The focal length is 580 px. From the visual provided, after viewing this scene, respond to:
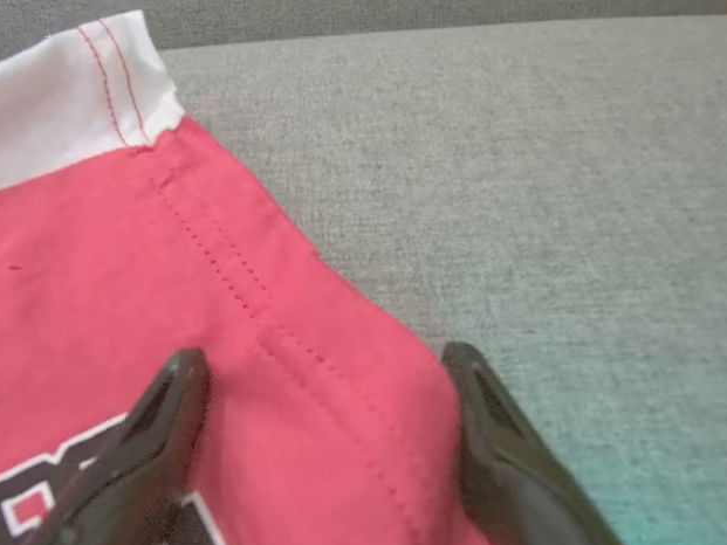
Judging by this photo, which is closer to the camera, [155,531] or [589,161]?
[155,531]

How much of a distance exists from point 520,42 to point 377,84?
0.054 meters

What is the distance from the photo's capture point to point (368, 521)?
77 millimetres

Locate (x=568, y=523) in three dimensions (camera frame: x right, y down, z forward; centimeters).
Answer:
(2.5, 3.0, 6.9)

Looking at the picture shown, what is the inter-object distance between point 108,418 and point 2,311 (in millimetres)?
34

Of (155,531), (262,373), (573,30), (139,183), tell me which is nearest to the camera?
(155,531)

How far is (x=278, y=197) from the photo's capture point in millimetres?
127

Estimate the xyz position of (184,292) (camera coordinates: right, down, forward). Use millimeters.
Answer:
(-34, 4, 108)

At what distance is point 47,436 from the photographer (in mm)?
89

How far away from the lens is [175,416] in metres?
0.084

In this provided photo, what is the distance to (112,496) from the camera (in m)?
0.070

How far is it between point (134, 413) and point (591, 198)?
0.331 feet

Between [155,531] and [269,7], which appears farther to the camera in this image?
[269,7]

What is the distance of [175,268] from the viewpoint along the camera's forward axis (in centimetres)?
11.1

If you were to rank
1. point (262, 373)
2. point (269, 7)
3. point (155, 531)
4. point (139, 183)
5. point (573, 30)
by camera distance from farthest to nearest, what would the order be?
1. point (269, 7)
2. point (573, 30)
3. point (139, 183)
4. point (262, 373)
5. point (155, 531)

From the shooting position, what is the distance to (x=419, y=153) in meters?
0.136

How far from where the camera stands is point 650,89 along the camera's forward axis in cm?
15.5

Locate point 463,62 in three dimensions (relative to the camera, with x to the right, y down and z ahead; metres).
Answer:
(0.027, -0.058, 0.168)

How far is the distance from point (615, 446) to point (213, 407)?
0.066 metres

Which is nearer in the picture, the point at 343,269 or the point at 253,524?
the point at 253,524

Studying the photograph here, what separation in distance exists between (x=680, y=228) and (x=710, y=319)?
0.022 m

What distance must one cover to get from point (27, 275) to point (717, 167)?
148 millimetres

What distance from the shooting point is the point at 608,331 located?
0.351 feet
